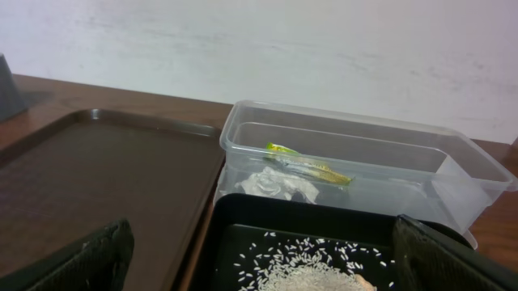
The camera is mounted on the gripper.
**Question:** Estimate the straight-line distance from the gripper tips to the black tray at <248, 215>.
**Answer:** 21.6 cm.

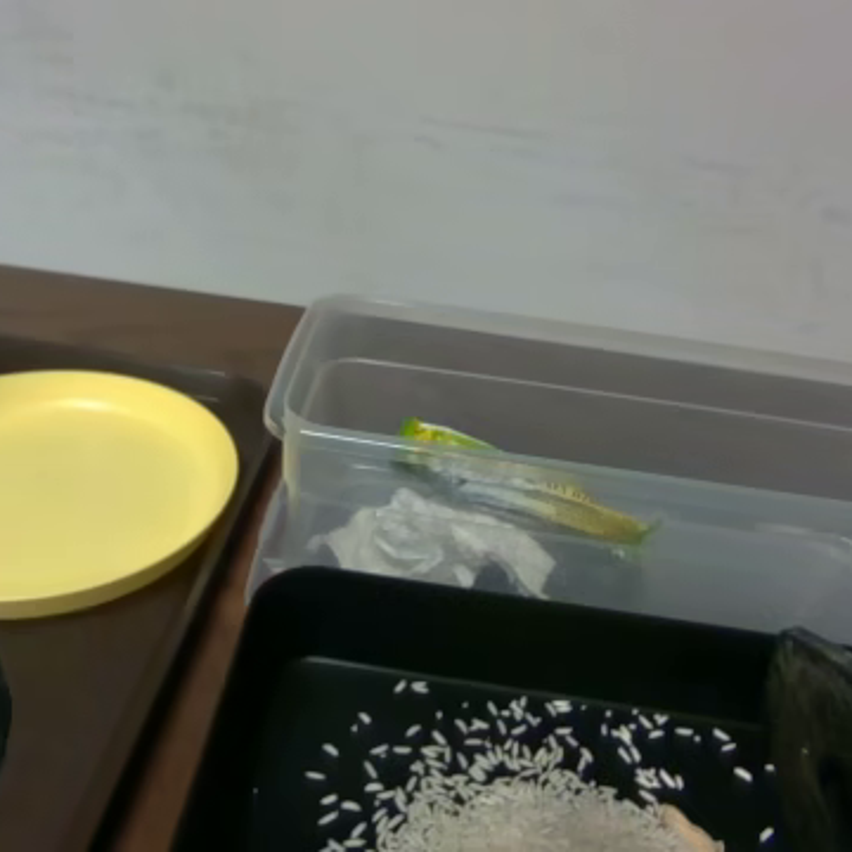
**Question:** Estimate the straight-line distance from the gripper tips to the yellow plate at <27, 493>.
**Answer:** 32.7 cm.

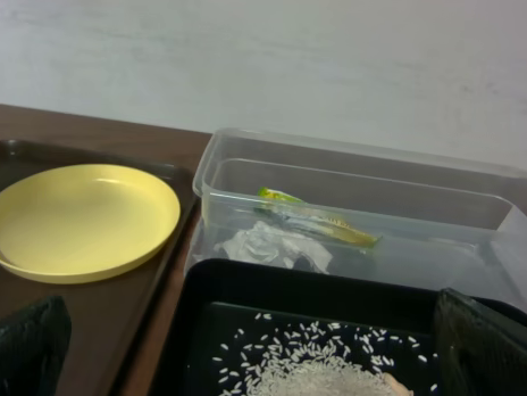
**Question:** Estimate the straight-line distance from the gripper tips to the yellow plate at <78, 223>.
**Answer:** 32.7 cm.

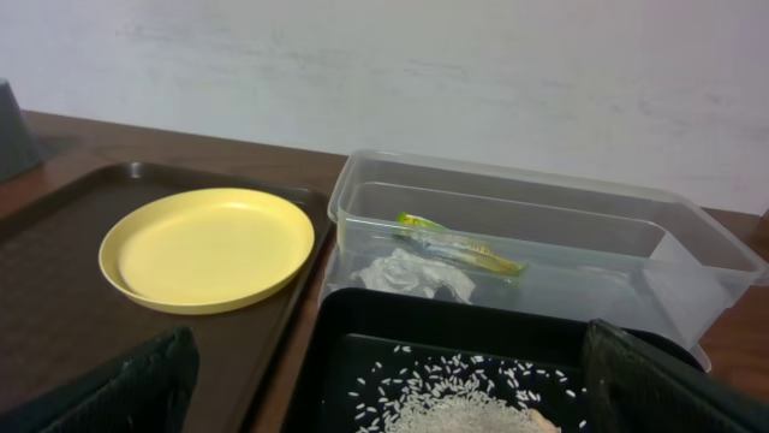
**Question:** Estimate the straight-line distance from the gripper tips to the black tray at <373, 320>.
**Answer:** 21.5 cm.

